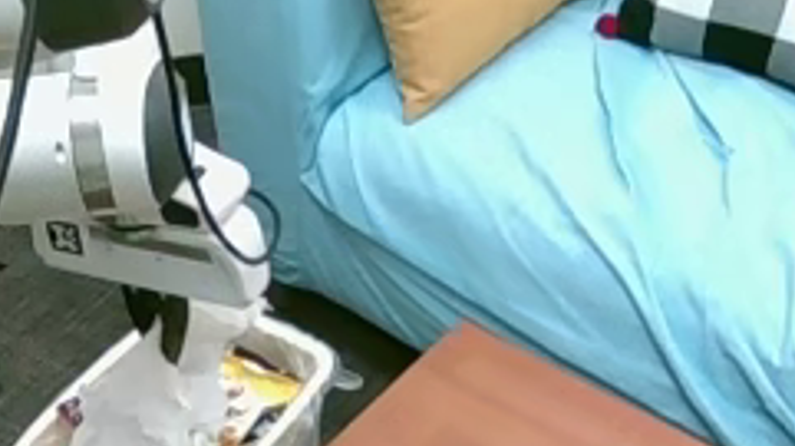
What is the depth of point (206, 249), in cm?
99.5
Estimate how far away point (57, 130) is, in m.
0.83
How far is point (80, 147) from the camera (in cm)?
83.0
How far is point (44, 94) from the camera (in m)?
0.84
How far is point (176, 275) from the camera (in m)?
1.02
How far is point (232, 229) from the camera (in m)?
0.98
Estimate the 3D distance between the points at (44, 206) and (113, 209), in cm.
4.6
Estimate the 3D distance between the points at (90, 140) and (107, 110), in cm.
2.2
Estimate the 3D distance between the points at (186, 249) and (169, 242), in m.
0.01
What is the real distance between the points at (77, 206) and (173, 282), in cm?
18.3
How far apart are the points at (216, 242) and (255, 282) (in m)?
0.05
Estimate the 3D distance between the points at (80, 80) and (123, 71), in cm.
2.9
